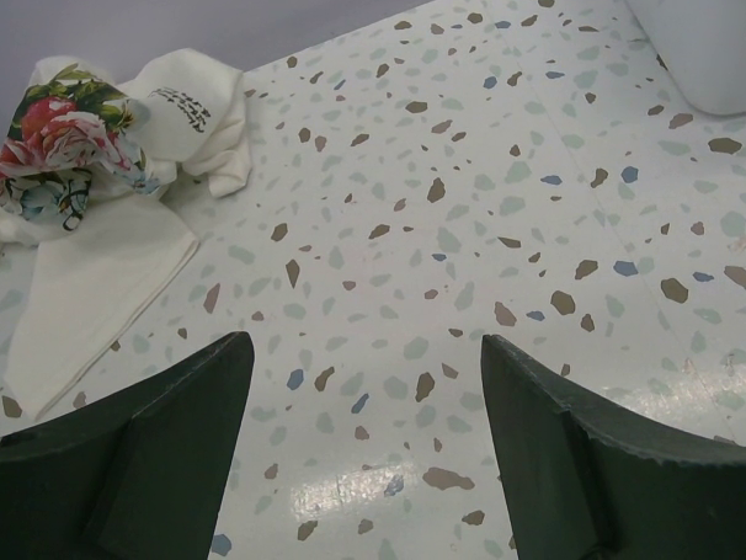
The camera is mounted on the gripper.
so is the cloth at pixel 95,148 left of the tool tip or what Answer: Yes.
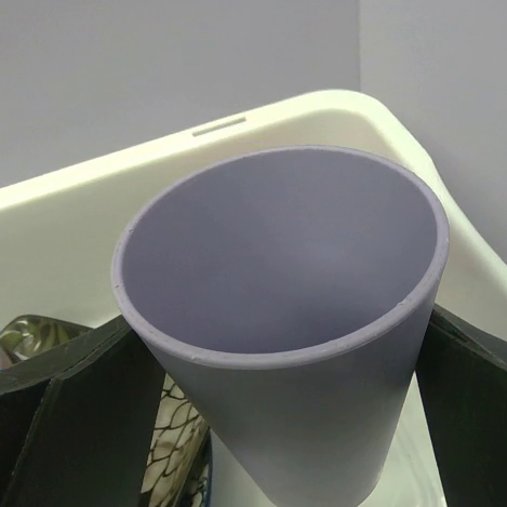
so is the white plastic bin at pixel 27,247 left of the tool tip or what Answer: Yes.
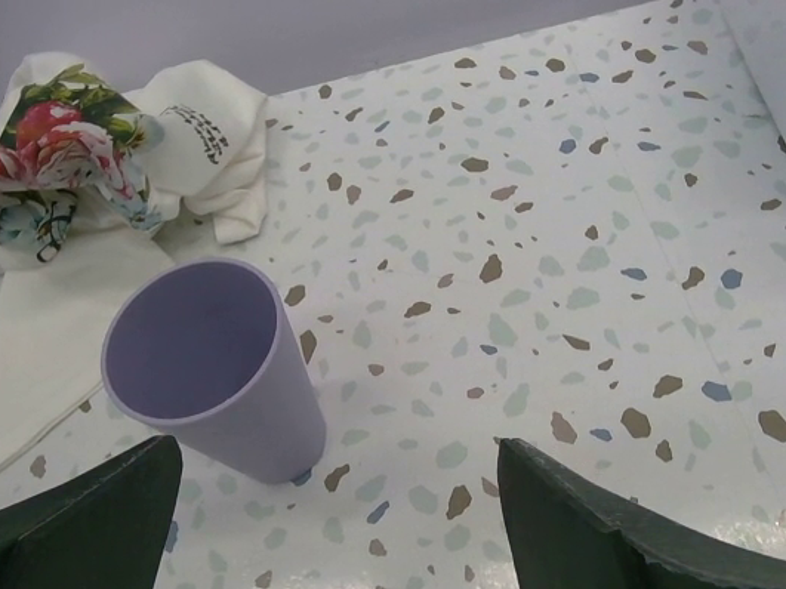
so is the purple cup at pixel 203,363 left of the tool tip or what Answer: Yes.
